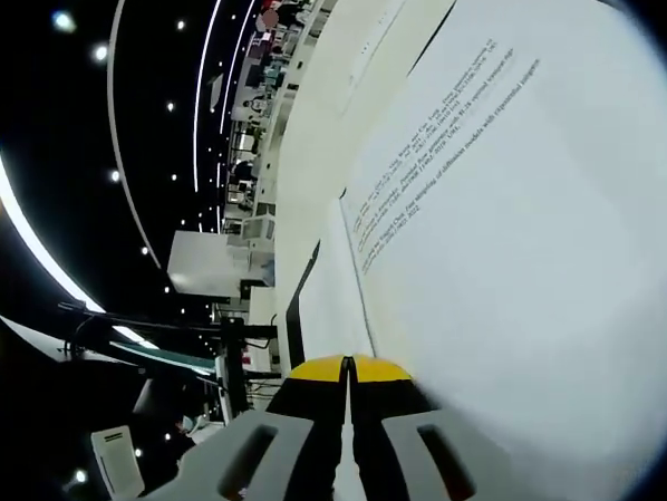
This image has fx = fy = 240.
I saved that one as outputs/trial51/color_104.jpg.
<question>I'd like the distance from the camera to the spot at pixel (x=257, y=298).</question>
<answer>about 71.5 inches</answer>
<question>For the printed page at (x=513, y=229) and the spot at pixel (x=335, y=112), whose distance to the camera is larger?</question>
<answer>the spot at pixel (x=335, y=112)</answer>
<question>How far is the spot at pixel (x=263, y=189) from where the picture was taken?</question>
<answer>about 101.3 inches</answer>
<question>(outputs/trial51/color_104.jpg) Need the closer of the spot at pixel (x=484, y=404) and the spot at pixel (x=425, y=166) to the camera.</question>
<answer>the spot at pixel (x=484, y=404)</answer>
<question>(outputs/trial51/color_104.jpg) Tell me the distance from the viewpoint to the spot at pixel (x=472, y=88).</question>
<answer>about 2.9 inches</answer>
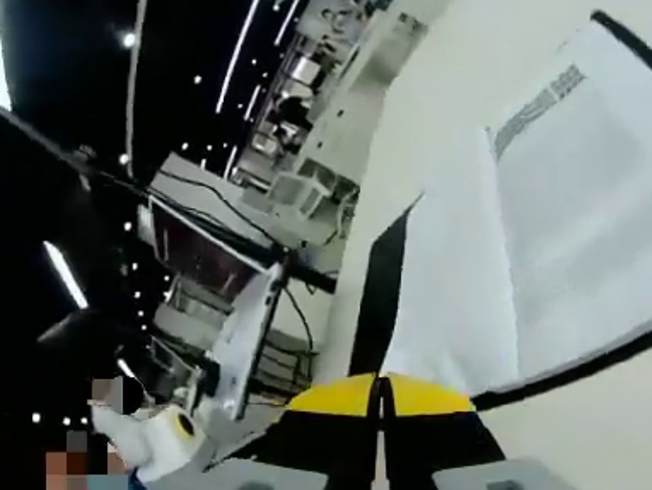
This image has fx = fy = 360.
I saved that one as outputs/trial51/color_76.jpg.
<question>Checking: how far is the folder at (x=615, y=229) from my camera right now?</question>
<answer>about 6.8 inches</answer>
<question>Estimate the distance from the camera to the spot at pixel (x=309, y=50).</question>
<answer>about 216.6 inches</answer>
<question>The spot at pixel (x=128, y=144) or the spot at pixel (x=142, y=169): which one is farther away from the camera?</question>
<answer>the spot at pixel (x=142, y=169)</answer>
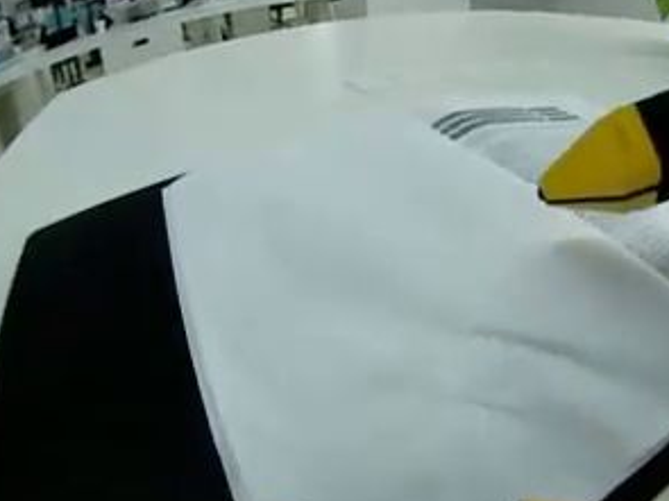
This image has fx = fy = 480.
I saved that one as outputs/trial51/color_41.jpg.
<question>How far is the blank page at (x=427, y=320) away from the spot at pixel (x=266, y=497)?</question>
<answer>about 3.5 inches</answer>
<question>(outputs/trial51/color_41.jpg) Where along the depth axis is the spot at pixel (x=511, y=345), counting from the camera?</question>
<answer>about 6.2 inches</answer>
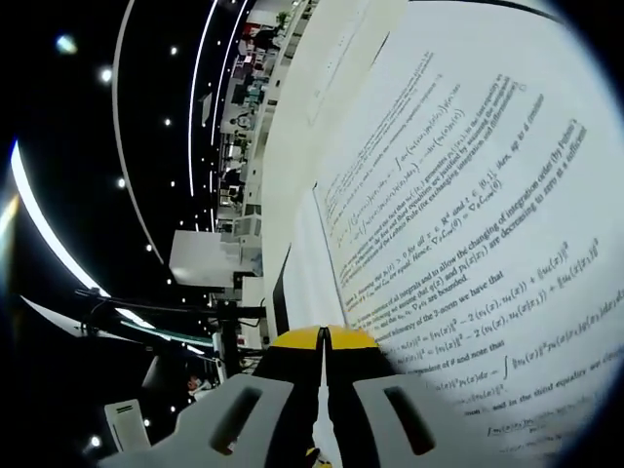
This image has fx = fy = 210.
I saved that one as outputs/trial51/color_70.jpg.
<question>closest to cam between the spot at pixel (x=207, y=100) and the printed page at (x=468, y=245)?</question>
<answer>the printed page at (x=468, y=245)</answer>
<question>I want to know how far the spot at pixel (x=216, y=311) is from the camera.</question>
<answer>about 18.5 inches</answer>
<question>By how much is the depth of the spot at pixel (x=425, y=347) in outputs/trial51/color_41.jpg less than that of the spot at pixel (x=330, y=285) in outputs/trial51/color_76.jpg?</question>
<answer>24.8 inches</answer>
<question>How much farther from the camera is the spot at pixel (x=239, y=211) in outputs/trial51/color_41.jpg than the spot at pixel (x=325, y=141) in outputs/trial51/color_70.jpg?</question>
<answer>2.1 inches</answer>
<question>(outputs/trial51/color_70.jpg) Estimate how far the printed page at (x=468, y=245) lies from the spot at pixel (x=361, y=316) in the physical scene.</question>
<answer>about 3.2 inches</answer>
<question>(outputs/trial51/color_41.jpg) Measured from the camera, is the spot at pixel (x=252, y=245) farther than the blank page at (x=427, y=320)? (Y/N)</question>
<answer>Y</answer>
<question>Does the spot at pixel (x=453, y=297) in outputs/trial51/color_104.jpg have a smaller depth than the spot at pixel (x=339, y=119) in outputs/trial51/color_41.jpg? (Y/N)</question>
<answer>Y</answer>
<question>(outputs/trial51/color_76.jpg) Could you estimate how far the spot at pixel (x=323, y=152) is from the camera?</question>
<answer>about 115.1 inches</answer>
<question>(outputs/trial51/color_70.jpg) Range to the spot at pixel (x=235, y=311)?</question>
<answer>about 19.9 inches</answer>
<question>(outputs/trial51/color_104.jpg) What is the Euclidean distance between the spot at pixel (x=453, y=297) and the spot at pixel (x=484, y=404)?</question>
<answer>about 1.8 inches</answer>
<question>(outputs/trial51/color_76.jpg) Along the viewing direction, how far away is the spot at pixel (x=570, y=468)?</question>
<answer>about 5.7 inches</answer>
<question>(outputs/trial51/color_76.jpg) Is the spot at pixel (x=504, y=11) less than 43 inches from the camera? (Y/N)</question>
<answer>Y</answer>
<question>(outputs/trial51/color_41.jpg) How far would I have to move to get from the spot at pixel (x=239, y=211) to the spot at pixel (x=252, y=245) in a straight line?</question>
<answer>about 1.6 inches</answer>
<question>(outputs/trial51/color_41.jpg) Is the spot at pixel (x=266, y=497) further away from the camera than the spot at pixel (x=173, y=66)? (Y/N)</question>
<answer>N</answer>
